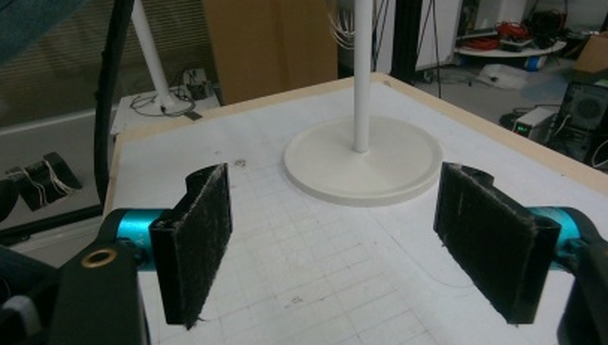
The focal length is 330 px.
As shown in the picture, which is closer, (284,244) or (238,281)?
(238,281)

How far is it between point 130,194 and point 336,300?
11.95 inches

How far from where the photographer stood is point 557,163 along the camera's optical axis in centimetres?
40.5

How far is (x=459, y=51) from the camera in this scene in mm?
2548

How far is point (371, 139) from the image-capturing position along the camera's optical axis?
456 mm

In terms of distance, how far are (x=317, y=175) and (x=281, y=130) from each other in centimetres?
16.1

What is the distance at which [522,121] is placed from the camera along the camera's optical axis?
60.07 inches

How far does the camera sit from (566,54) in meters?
2.68

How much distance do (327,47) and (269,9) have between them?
42.7 centimetres

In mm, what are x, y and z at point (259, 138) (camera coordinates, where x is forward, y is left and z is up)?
(514, 71, 55)

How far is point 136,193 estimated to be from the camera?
419 mm

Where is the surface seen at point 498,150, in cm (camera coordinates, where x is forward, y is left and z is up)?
(42.8, -25.5, 3.0)

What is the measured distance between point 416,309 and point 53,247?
1509 mm

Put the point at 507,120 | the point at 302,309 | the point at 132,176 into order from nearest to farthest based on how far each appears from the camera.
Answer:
the point at 302,309 → the point at 132,176 → the point at 507,120

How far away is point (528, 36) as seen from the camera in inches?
101.46

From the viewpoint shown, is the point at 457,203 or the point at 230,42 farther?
the point at 230,42

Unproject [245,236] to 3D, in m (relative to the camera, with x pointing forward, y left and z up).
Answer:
(0.335, 0.061, -0.066)

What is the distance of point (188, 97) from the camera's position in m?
2.25

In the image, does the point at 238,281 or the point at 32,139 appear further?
the point at 32,139

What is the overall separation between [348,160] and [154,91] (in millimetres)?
2432

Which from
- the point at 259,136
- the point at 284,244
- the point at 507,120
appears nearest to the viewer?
the point at 284,244

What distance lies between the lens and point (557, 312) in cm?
24.0

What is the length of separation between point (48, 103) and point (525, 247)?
307.1 centimetres
